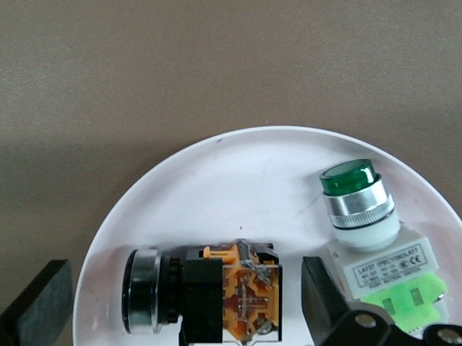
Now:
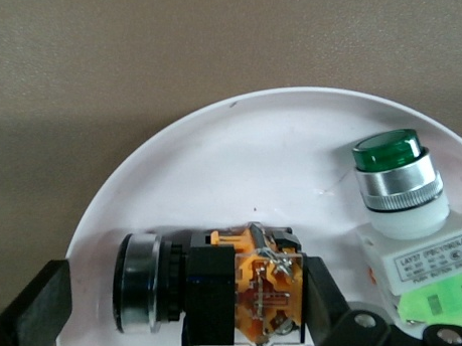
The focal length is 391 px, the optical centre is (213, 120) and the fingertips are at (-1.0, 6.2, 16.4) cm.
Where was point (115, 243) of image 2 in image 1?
[123, 258]
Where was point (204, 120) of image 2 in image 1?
[196, 153]
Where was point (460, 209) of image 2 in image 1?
[412, 225]
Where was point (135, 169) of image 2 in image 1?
[139, 195]
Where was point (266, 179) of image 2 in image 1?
[250, 202]
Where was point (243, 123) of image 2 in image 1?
[229, 155]
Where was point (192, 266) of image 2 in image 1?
[187, 276]
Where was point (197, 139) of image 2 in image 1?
[191, 169]
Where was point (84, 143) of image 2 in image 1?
[95, 172]
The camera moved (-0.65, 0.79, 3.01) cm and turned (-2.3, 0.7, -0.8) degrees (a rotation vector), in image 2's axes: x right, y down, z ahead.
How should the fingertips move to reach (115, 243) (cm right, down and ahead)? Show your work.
In image 1: (123, 258)
Lens distortion: small
Corrected for the turn = (123, 258) rotated by (2.3, -0.7, 0.8) degrees = (117, 240)
Disparity in y = 240 − 243 = -3 px, too small to triangulate
Estimated depth ≈ 15.6 cm
Right of the camera = (x − centre x) × depth / focal length = (115 − 213) × 15.6 / 391 = -3.9 cm
Down from the camera = (y − centre y) × depth / focal length = (243 − 120) × 15.6 / 391 = 4.9 cm
Offset = (right, down, depth) − fingertips = (-3.9, 4.9, 15.6) − (-1.0, 6.2, 16.4) = (-2.9, -1.3, -0.8) cm
Between the fingers? maybe
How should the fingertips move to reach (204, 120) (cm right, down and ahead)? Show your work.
In image 1: (196, 153)
Lens distortion: small
Corrected for the turn = (196, 153) rotated by (2.3, -0.7, 0.8) degrees = (191, 137)
Disparity in y = 137 − 120 = 17 px
Pixels from centre = 137 − 120 = 17 px
Depth = (focal length × move down − pixels from centre × move ahead) / disparity = (391 × 0.79 − 17 × 3.01) / 17 = (308.89 − 51.17) / 17 = 257.72 / 17 = 15.2 cm
Right of the camera = (x − centre x) × depth / focal length = (204 − 213) × 15.2 / 391 = -0.3 cm
Down from the camera = (y − centre y) × depth / focal length = (120 − 120) × 15.2 / 391 = 0.0 cm
Offset = (right, down, depth) − fingertips = (-0.3, 0.0, 15.2) − (-1.0, 6.2, 16.4) = (0.7, -6.2, -1.2) cm
Between the fingers? no
